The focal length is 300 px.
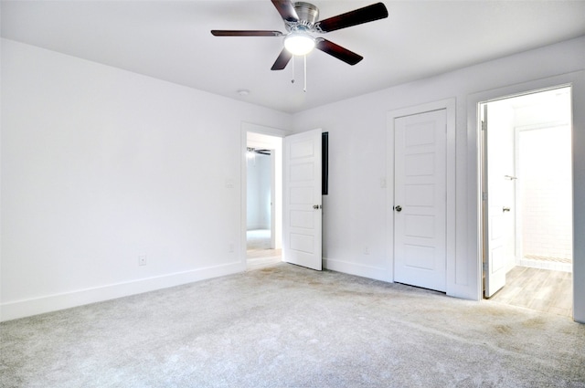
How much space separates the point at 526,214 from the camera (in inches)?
191

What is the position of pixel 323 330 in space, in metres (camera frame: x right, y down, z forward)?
(0.25, 1.11, 2.43)

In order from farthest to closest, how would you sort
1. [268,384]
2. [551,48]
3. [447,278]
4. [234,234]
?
[234,234], [447,278], [551,48], [268,384]

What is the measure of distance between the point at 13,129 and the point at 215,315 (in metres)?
2.47

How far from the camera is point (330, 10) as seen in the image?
221 centimetres

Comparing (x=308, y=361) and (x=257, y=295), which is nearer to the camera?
(x=308, y=361)

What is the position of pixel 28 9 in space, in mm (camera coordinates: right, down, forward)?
(-1974, -1382, 2238)

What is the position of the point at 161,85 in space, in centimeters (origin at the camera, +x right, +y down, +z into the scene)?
(-159, -132, 362)

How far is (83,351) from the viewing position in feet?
6.89

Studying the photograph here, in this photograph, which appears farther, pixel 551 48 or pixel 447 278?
pixel 447 278

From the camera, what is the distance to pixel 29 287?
2.75m

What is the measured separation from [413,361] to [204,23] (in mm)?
2927

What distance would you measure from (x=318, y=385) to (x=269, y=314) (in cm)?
110

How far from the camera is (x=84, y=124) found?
3.07m

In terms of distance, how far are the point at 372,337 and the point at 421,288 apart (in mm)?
1540

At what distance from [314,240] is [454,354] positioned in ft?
8.50

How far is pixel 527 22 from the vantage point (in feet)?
7.73

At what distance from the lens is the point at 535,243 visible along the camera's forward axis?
4.75 metres

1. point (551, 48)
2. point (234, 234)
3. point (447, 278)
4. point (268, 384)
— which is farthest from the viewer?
point (234, 234)

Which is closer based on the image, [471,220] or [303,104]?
[471,220]

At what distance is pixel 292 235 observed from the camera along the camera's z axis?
4.88 meters

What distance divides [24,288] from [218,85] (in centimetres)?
289

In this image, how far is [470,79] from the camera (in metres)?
3.20
